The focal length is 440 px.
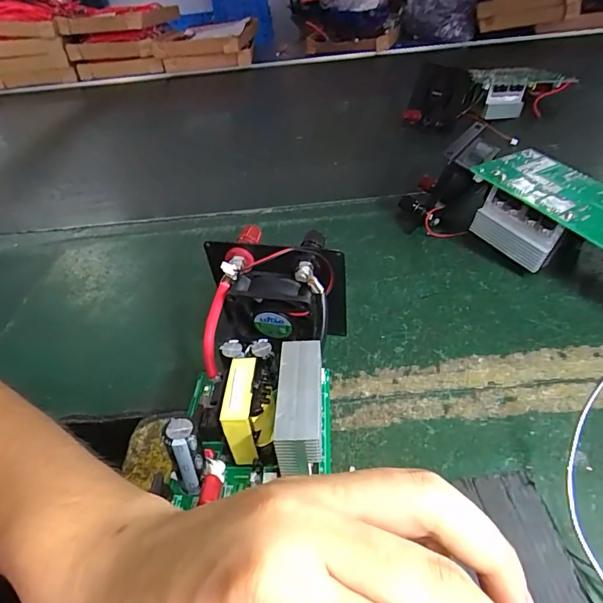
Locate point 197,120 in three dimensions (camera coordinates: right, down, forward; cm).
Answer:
(-27.3, -47.5, 116.2)

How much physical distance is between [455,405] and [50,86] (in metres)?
1.35

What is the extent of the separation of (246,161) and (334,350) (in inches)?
36.07

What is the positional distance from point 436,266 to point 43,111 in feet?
4.26

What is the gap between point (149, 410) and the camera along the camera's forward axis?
0.31 metres

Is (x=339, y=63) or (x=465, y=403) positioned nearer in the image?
(x=465, y=403)

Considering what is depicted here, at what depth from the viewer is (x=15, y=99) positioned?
1.25 meters

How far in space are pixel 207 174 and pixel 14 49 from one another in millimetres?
581

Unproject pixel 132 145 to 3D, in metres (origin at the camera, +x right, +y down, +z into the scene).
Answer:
(-0.476, -0.441, 1.249)

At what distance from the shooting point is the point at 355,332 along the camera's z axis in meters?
0.35

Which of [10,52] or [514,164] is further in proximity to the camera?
[10,52]

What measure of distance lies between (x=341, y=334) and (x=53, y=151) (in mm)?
1286

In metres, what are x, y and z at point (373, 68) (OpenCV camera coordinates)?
(0.189, -0.608, 1.152)

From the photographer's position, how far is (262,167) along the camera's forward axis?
3.681 feet

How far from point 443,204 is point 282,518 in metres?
0.36

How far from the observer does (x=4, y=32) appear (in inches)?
44.24

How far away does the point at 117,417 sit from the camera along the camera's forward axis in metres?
0.31

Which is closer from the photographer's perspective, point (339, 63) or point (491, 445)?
point (491, 445)

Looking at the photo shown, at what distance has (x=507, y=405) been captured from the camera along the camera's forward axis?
0.937 ft

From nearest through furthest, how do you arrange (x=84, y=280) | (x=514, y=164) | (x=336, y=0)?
(x=514, y=164) → (x=84, y=280) → (x=336, y=0)

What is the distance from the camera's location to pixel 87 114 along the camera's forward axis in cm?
123.4

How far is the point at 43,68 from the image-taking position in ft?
3.81

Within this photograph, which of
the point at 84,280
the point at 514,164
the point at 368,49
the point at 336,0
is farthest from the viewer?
the point at 336,0
